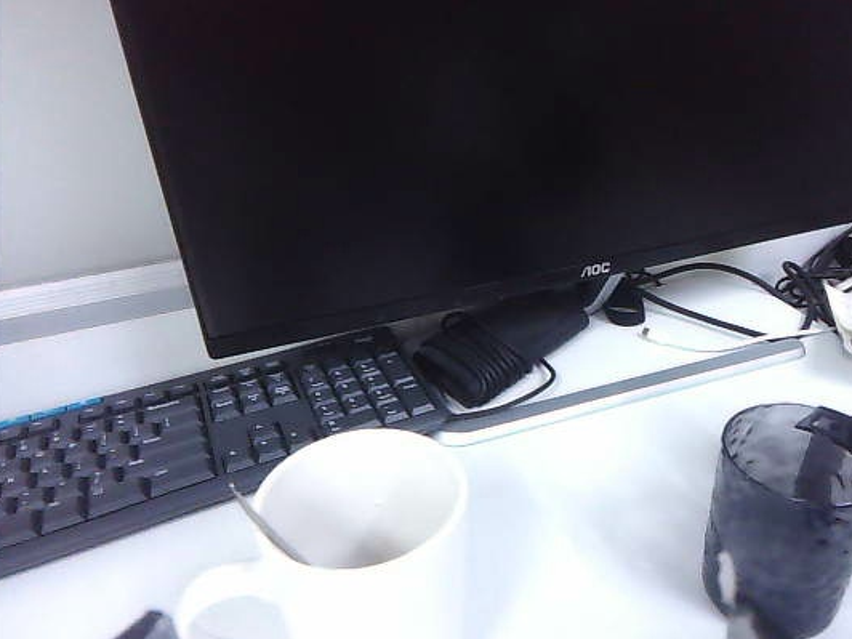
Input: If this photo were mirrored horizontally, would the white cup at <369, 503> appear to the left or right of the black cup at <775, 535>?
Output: right
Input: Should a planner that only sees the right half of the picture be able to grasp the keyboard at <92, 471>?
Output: no
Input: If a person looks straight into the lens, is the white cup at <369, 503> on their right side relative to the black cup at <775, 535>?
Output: yes
